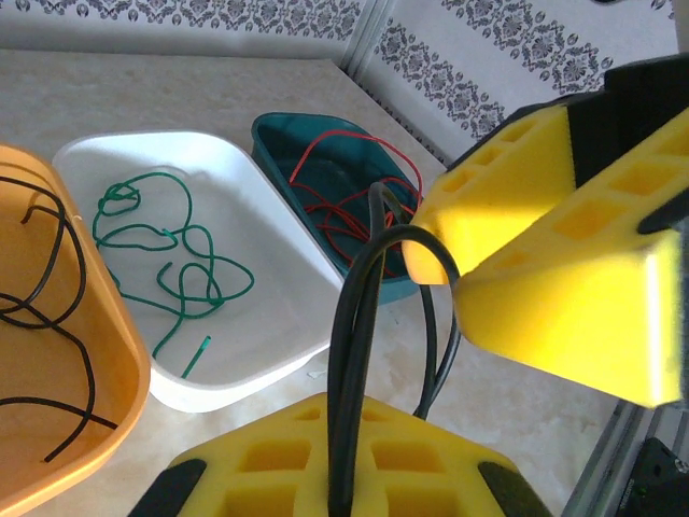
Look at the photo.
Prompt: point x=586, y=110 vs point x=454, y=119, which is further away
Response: point x=454, y=119

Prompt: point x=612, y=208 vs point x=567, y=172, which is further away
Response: point x=567, y=172

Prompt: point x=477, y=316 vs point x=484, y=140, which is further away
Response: point x=484, y=140

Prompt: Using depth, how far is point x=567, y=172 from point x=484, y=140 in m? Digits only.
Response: 0.028

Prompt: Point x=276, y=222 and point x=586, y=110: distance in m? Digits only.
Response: 0.298

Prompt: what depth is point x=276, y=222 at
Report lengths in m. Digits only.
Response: 0.391

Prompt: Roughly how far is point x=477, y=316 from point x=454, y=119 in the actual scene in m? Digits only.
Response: 0.729

